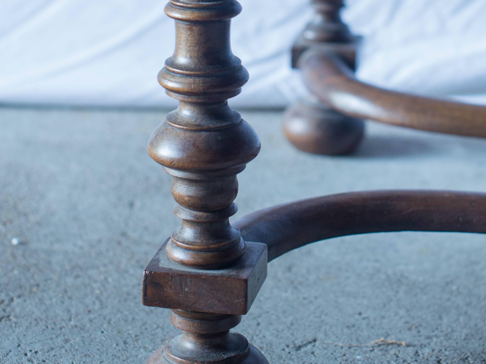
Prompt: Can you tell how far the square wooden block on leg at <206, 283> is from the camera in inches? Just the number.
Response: 44.0

